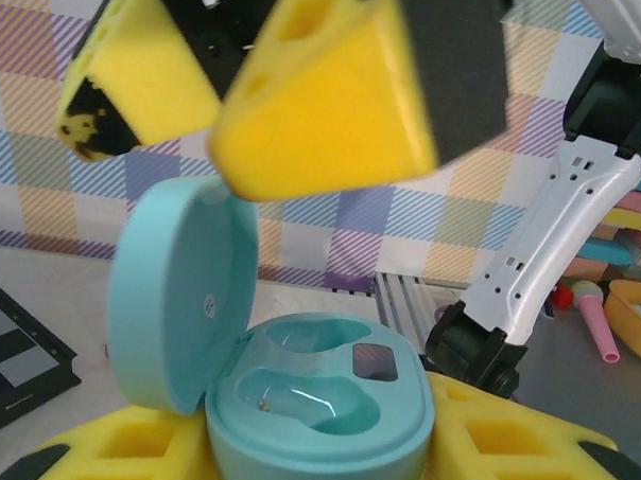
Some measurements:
is the spot at (271,297) nearer to camera compared to the spot at (239,201)
Yes or no?
No.
Which is farther away in this picture, the spot at (41,200) or the case @ (324,401)?
My answer is the spot at (41,200).
Out of the spot at (23,134) and the spot at (55,322), which is closer in?
Looks like the spot at (55,322).
Roughly how far is the spot at (239,201) from the case @ (324,401) in the actual scene?
0.042 m or so.
What's the depth of the spot at (17,29) in this frame?
It's roughly 0.571 m from the lens.
how far between the spot at (64,38) and the spot at (55,322)
Approximately 0.393 m.
What depth would a depth sensor at the camera report for the spot at (64,38)?
0.578 m or so.
